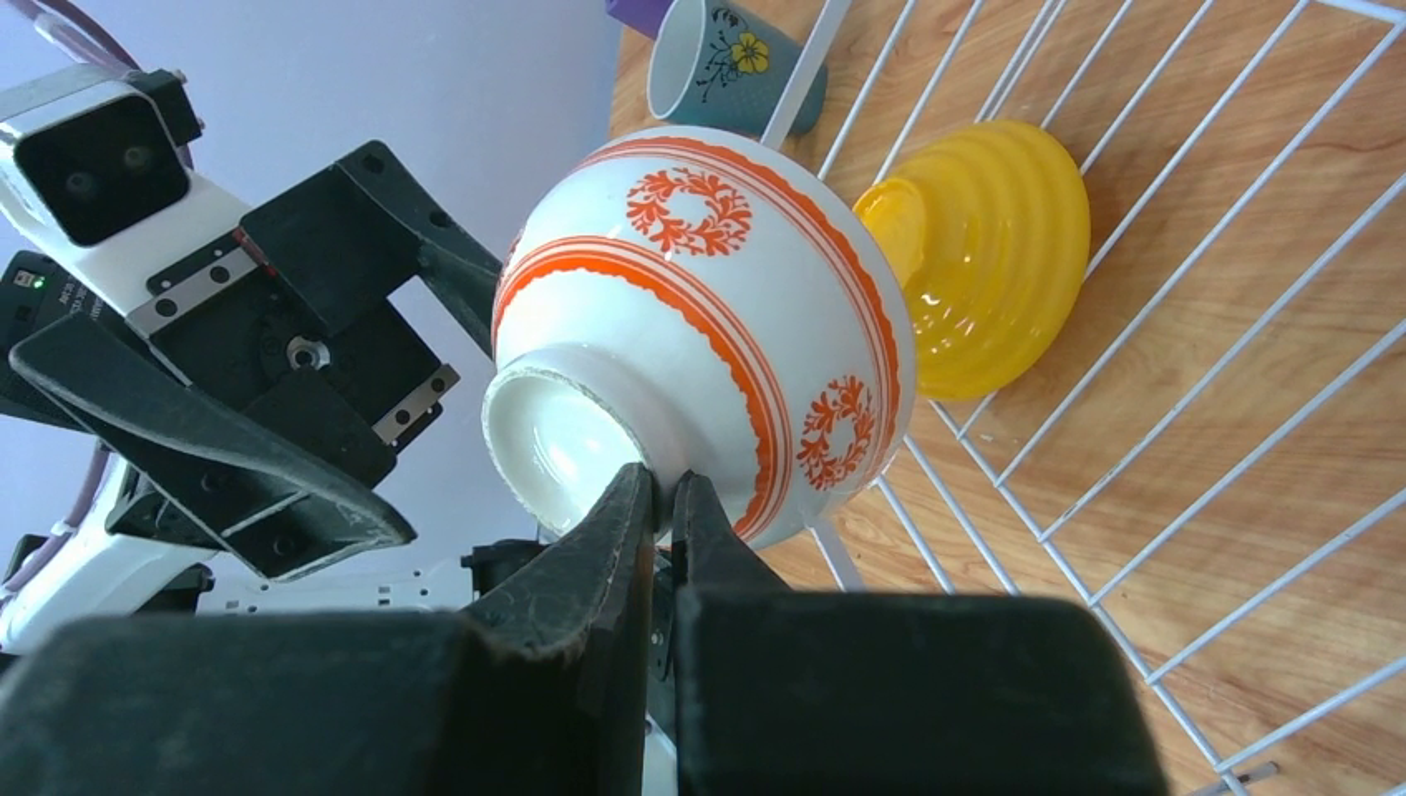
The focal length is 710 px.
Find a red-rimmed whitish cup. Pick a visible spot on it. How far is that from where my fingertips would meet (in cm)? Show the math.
Where the fingertips would meet: at (667, 480), depth ≈ 14.9 cm
Red-rimmed whitish cup: at (705, 332), depth ≈ 13.9 cm
Ahead = object depth - fingertip depth = 13.9 - 14.9 = -1.0 cm
Right of the fingertips ≈ 0.8 cm
Down from the fingertips ≈ -3.0 cm
Straight-line distance = √(ahead² + right² + down²) = √((-1.0)² + 0.8² + (-3.0)²) = 3.3 cm
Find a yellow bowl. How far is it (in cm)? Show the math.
Pixel: (974, 216)
Edges: (947, 136), (1029, 365)
Apparent size = √((1029 - 947)² + (365 - 136)²) = 243 px
True size ≈ 10.2 cm
Depth = focal length × true size / apparent size = 710 × 10.2 / 243 = 29.8 cm
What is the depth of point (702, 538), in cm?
10.0
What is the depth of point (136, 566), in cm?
38.8
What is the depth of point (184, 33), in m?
0.710
